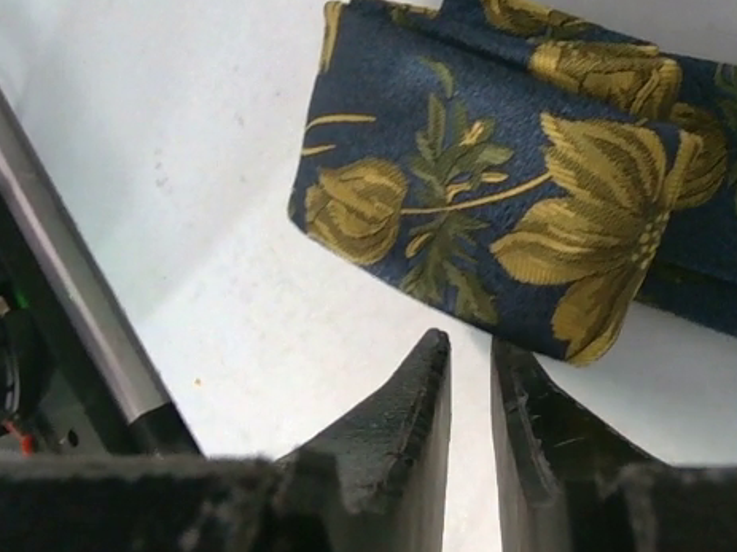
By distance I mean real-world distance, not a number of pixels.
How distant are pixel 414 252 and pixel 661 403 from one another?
0.064 meters

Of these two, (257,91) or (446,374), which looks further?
(257,91)

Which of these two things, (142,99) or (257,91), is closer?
(257,91)

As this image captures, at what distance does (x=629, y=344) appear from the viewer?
0.442 feet

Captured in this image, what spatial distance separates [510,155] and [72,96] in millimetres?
176

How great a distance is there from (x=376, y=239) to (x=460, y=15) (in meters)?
0.042

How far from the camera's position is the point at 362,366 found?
180 millimetres

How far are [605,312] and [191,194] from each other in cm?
13.8

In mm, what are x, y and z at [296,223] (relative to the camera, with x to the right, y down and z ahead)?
(-13, -10, 129)

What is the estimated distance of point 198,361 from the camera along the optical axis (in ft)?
0.719

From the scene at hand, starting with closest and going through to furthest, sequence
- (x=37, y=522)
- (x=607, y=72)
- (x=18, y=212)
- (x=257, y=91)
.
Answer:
(x=37, y=522), (x=607, y=72), (x=257, y=91), (x=18, y=212)

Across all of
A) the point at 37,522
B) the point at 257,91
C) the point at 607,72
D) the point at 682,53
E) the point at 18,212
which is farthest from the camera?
the point at 18,212

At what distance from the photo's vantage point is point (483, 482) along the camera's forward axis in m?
0.165

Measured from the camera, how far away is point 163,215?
21.4 cm

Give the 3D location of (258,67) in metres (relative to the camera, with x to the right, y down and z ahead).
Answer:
(-0.027, -0.053, 0.180)

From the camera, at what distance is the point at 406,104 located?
0.363ft

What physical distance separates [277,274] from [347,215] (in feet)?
0.244

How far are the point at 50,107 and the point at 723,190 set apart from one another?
8.30 inches

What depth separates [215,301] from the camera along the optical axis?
20.9 cm

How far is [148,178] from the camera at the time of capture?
21.5 centimetres

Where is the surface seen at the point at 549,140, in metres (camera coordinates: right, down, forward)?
(0.026, -0.019, 0.095)

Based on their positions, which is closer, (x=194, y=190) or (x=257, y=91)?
(x=257, y=91)

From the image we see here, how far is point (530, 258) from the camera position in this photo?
0.329 ft
